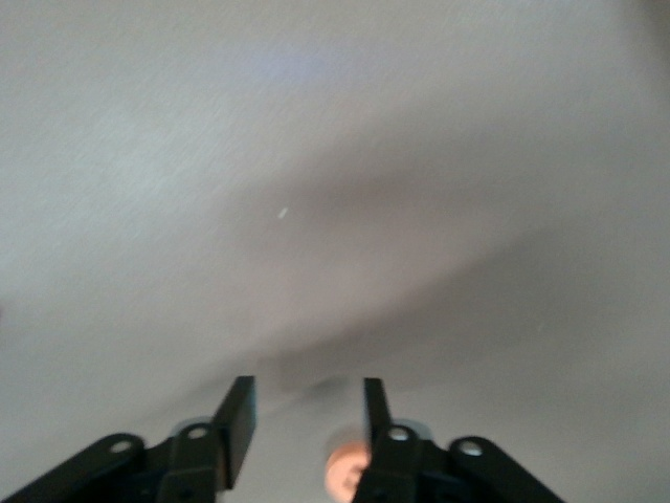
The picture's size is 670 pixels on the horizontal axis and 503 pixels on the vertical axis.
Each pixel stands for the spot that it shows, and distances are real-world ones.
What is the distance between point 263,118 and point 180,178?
4.0cm

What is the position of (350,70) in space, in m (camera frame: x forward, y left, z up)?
(0.152, -0.005, 0.068)

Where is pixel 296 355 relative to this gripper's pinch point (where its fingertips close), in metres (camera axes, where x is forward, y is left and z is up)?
(0.012, 0.007, 0.015)

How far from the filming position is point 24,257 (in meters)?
0.16

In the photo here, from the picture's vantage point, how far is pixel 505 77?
0.506ft

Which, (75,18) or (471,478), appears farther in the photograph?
(75,18)

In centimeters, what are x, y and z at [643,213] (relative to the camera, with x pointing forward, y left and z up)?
(16.7, -12.7, 1.7)

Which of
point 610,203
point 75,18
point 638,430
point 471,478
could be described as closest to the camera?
point 471,478

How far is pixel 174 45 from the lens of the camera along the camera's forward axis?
149mm

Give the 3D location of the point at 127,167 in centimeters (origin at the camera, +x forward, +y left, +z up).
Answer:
(15.7, 8.2, 3.4)

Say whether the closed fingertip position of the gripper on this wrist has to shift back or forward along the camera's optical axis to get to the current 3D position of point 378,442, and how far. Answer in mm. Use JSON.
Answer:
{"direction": "back", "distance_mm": 51}

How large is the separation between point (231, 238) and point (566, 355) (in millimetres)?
156

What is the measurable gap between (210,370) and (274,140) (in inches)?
4.00

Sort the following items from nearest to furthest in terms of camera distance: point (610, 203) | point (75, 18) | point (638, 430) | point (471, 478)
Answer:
1. point (471, 478)
2. point (75, 18)
3. point (610, 203)
4. point (638, 430)

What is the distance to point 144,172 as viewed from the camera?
158 millimetres

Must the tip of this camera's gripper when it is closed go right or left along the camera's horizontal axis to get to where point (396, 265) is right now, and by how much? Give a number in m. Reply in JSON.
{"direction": "right", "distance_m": 0.035}

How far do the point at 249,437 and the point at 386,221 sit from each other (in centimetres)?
9.8

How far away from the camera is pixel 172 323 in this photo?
0.17m

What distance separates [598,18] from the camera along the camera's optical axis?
0.15 meters

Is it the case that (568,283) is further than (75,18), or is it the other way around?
(568,283)

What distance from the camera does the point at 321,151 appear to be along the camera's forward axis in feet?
0.52

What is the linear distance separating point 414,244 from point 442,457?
0.08 m

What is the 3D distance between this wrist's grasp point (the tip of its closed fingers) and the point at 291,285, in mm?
47

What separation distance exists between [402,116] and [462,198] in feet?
0.13

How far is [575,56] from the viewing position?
0.15 m

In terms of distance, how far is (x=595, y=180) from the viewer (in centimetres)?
16.4

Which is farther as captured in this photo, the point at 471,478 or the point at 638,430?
the point at 638,430
